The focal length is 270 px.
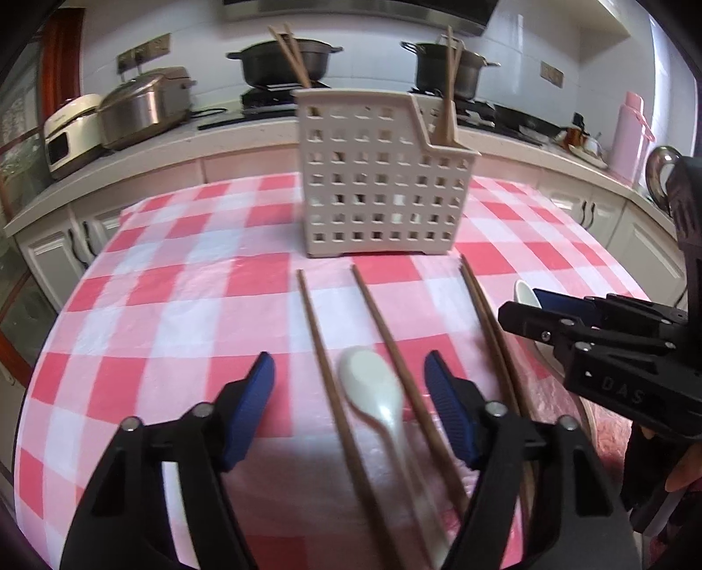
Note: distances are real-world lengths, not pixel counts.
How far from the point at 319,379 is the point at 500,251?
24.0 cm

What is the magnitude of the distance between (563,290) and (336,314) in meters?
0.242

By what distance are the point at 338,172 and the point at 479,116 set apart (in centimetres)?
66.8

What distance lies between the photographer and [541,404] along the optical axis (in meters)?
0.138

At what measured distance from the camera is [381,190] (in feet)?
0.674

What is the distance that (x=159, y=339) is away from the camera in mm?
170

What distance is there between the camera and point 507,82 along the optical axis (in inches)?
30.30

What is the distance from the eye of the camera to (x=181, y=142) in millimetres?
337

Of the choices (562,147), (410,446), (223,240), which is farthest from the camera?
(562,147)

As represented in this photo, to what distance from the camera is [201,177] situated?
0.403 metres

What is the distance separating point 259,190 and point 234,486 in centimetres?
37.6

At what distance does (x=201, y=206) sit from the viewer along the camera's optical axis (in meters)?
0.341

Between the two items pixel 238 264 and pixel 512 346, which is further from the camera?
pixel 238 264

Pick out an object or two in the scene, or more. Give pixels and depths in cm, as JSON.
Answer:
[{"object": "plain spoon", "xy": [373, 385], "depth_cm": 13.8}]

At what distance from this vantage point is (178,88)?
1.616ft

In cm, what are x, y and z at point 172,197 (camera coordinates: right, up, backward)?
(-30.8, 15.7, -37.7)

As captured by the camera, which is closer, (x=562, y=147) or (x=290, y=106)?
(x=290, y=106)

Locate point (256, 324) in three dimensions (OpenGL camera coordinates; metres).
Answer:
(-0.068, -0.026, -0.188)
